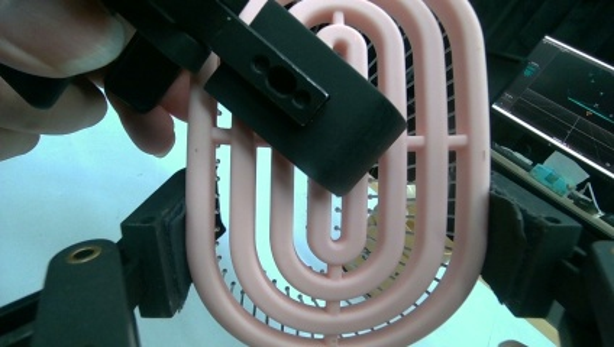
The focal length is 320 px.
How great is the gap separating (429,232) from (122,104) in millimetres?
117

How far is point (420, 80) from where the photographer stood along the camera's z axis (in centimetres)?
7.6

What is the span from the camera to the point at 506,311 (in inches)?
14.88

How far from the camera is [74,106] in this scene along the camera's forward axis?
10.8 cm

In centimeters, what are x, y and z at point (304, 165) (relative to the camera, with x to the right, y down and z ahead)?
(0.0, -0.2, 6.9)

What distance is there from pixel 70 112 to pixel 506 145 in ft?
5.71

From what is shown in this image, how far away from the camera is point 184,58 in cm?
6.4

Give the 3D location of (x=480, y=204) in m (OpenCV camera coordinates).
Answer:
(0.040, 0.007, 0.072)

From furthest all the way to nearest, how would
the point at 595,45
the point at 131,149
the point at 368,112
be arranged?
the point at 595,45 > the point at 131,149 > the point at 368,112

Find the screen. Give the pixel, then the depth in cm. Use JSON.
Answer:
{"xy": [562, 120], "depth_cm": 132.3}

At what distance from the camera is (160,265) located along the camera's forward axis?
6.1 cm

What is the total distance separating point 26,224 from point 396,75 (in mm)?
228

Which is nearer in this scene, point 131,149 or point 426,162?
point 426,162

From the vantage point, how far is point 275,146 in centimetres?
6.9

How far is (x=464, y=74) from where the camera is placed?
0.07 m

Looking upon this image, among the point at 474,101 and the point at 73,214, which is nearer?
the point at 474,101

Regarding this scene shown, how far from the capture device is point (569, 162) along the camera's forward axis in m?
1.11

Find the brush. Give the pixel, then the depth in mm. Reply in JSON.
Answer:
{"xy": [442, 145], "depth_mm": 73}

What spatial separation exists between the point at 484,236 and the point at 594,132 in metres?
1.67
